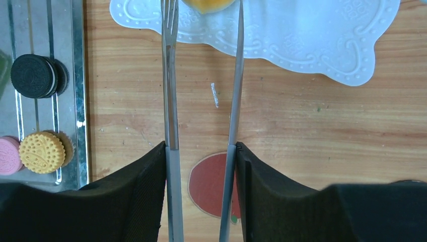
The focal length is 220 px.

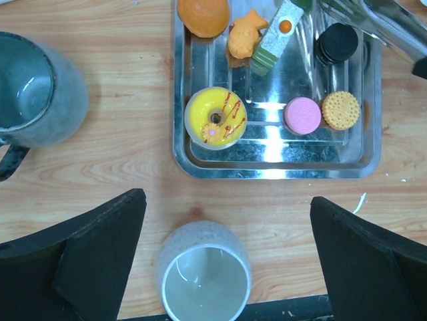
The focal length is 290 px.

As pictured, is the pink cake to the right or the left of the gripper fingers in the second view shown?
right
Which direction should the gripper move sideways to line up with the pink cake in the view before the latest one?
left
